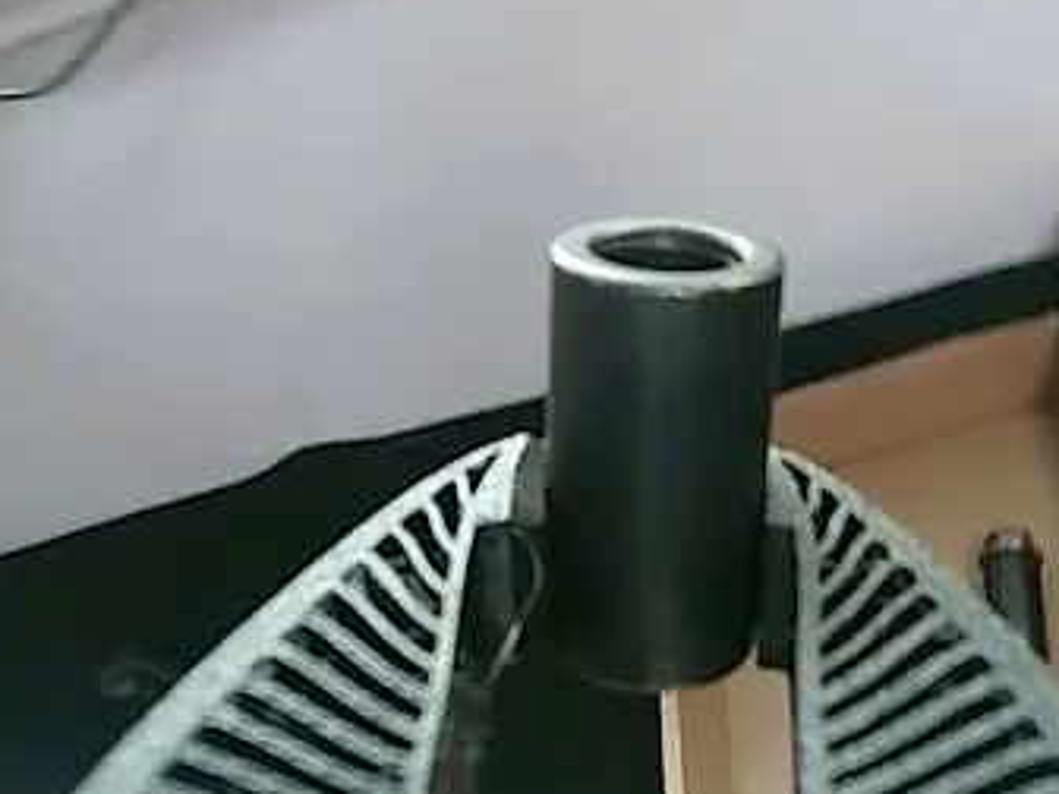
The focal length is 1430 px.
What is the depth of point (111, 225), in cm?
54.8
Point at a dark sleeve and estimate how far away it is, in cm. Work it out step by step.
Pixel: (663, 367)
Edges: (657, 692), (667, 223)
Apparent span = sqrt((667 - 657)^2 + (692 - 223)^2) = 469 px
Real span ≈ 4.3 cm
Depth = focal length * real span / apparent span = 1430 * 4.3 / 469 = 13.1 cm
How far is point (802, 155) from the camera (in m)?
0.521
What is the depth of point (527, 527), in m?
0.126
